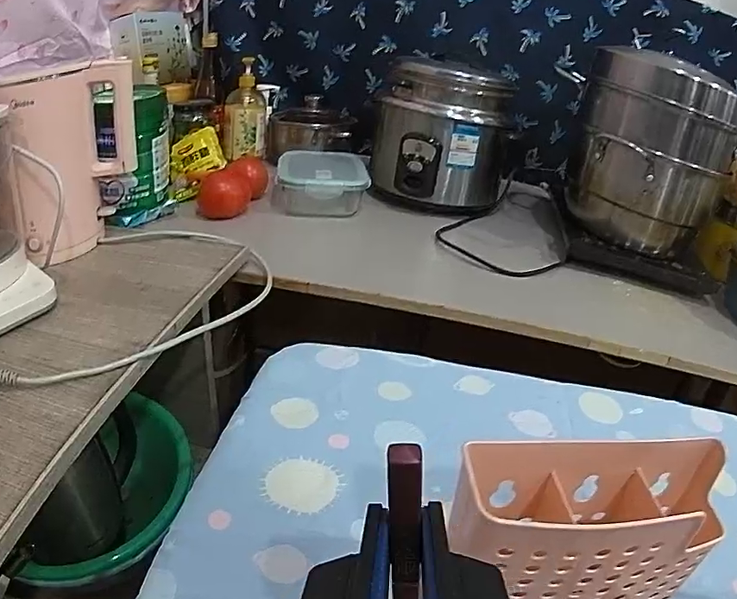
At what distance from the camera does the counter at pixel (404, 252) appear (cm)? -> 76.7 cm
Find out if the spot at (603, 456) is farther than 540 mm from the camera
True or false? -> false
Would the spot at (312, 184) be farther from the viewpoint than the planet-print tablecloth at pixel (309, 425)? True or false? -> true
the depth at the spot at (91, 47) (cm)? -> 78.5 cm
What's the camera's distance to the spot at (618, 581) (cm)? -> 25.9 cm
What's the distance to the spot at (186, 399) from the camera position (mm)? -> 761 mm
